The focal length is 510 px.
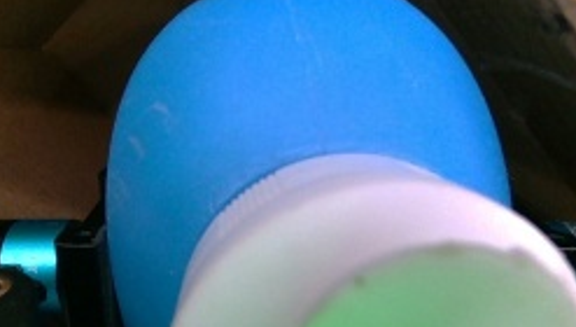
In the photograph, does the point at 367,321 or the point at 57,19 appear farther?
the point at 57,19

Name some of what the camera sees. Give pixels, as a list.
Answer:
- white cap (376, 288)
- blue bottle (294, 124)

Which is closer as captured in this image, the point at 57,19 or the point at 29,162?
the point at 29,162

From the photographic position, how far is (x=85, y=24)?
212 millimetres

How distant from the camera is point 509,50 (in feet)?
0.275

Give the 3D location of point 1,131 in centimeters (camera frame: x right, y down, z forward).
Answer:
(-7.3, -0.8, 12.4)

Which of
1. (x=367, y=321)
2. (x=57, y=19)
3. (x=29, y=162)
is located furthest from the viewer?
(x=57, y=19)

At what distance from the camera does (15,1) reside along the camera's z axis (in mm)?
151

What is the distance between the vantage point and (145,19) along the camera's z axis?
0.704ft

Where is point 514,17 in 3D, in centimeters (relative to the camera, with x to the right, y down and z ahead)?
(3.2, -2.1, 7.5)

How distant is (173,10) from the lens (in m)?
0.215

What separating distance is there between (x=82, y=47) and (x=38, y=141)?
0.284ft

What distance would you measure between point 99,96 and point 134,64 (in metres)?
0.021

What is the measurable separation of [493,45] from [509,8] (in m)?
0.013

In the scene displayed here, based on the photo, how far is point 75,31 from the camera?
212 mm

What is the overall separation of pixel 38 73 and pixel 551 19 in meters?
0.172

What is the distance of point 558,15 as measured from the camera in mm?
66

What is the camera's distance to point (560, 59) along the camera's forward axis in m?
0.073
